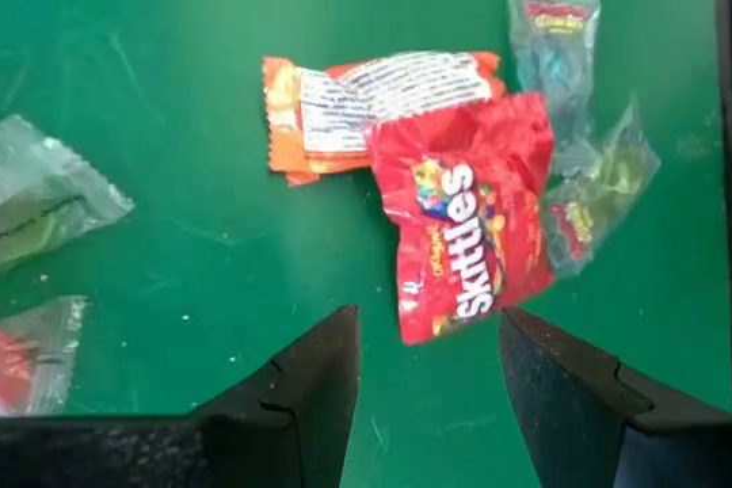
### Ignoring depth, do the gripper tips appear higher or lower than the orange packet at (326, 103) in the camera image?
In the camera image, the gripper tips appear lower than the orange packet at (326, 103).

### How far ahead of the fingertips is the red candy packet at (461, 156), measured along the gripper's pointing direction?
Roughly 5 centimeters ahead of the tips.

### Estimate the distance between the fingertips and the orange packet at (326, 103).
approx 7 centimeters

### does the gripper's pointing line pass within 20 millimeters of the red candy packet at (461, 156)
No.

